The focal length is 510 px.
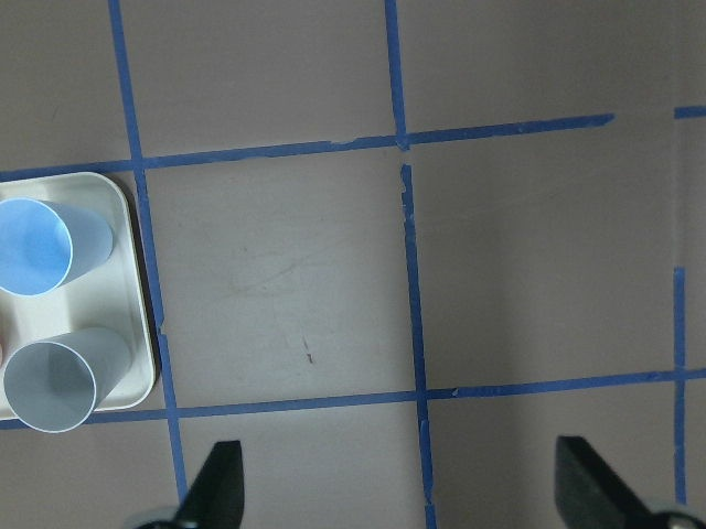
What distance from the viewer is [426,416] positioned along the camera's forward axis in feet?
1.616

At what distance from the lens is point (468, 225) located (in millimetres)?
465

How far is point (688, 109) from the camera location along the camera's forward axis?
17.55 inches

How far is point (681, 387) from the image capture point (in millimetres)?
482

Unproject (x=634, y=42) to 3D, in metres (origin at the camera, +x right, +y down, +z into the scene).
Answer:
(0.239, -0.191, 0.439)

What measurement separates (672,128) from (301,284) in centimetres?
35.9

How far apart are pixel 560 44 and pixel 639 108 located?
0.089 m

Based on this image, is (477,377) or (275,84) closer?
(275,84)

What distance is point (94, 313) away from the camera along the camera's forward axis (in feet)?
1.592

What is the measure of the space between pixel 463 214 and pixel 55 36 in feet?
1.302

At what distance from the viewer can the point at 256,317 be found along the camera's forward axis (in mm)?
483

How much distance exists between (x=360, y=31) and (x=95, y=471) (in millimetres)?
493

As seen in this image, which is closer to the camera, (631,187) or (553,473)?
(631,187)

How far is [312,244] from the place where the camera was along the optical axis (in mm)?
471

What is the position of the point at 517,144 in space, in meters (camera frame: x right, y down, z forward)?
(0.142, -0.106, 0.454)

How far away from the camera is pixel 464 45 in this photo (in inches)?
17.42

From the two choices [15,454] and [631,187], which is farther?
[15,454]
